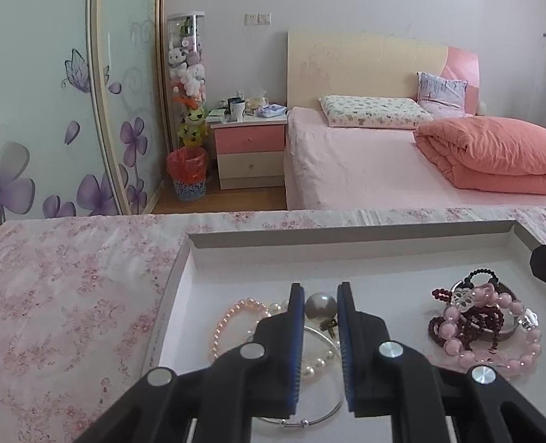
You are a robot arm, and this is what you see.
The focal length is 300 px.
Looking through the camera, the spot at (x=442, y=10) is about 61.8 in away.
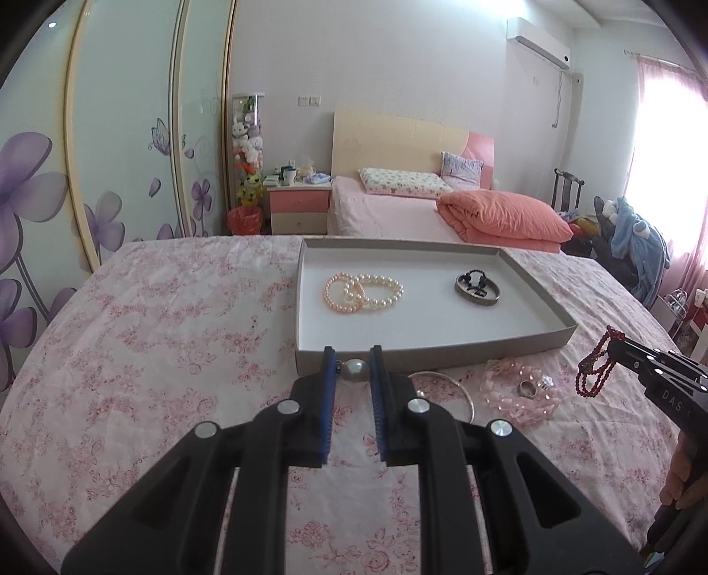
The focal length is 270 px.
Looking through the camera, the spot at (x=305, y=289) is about 12.6 in away.
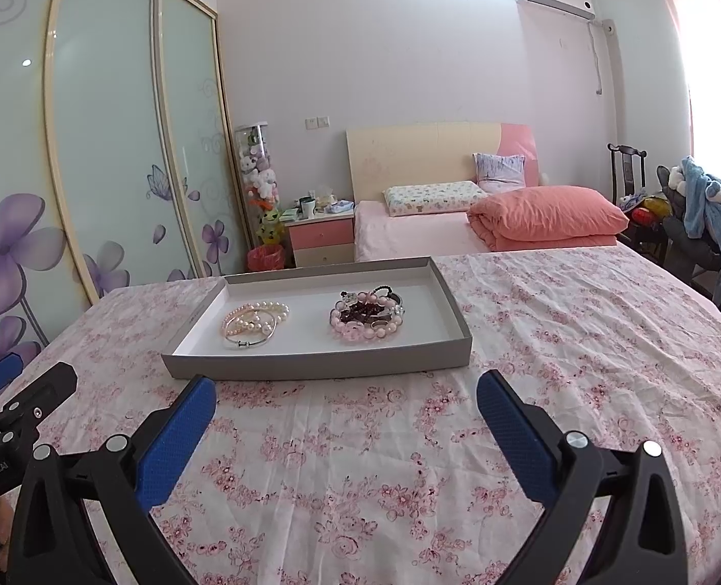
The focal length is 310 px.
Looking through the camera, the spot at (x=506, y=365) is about 11.1 in away.
